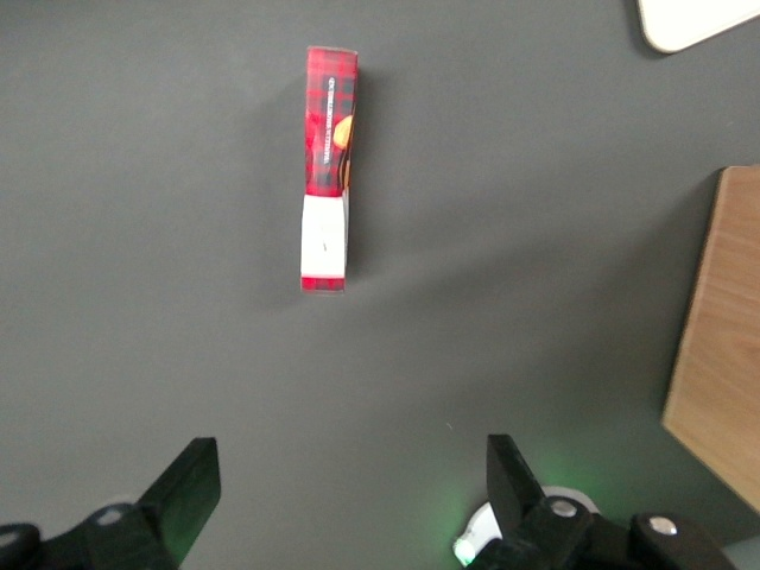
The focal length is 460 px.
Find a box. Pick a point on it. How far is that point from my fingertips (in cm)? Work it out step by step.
Where the fingertips would meet: pixel (349, 438), depth ≈ 16.3 cm
Box: pixel (324, 165), depth ≈ 40.1 cm
Ahead = object depth − fingertip depth = 40.1 − 16.3 = 23.8 cm
Right of the fingertips ≈ -3.9 cm
Down from the fingertips ≈ -16.2 cm
Straight-line distance = √(ahead² + right² + down²) = √(23.8² + (-3.9)² + (-16.2)²) = 29.1 cm
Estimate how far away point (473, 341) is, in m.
0.581
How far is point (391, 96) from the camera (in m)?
0.476
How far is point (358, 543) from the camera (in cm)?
67.9
